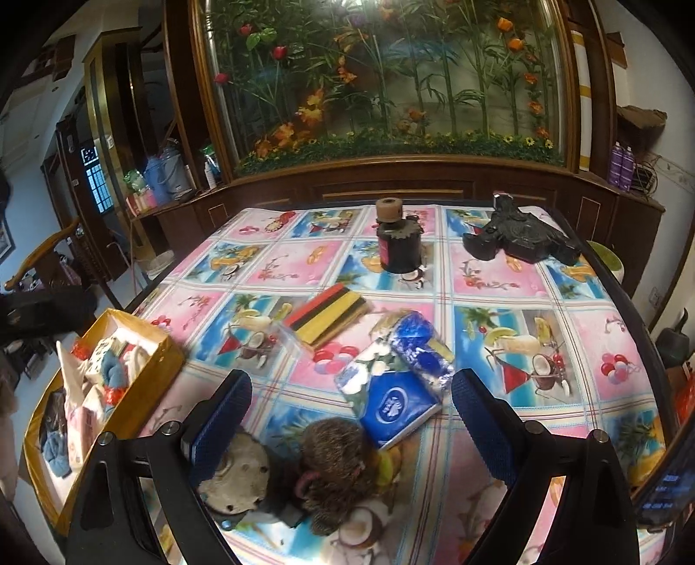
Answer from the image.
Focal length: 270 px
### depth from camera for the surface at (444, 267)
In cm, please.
Maybe 33.9 centimetres.

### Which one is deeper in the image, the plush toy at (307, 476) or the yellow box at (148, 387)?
It would be the yellow box.

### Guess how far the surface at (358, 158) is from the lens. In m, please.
1.098 metres.

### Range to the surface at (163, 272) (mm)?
Its depth is about 463 millimetres.

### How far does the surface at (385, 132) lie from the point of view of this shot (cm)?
The camera is 105.2 centimetres from the surface at (385, 132).

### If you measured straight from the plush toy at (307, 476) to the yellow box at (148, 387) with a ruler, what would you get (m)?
The distance is about 0.208 metres.

